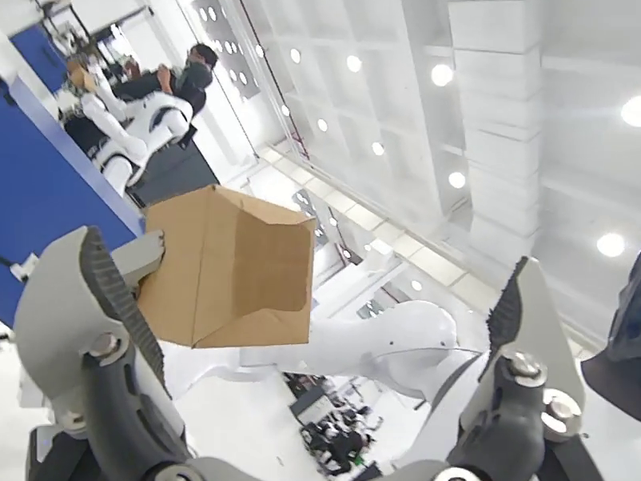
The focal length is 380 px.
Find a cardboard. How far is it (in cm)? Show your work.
Position in the image: (231, 279)
Endpoints: (222, 346), (231, 190)
Size in the image = √((231 - 222)² + (346 - 190)²) = 156 px
True size ≈ 7.9 cm
Depth = focal length × true size / size in the image = 380 × 7.9 / 156 = 19.2 cm
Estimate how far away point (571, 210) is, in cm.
491.5
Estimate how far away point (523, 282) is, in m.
0.106
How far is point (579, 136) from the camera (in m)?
4.286
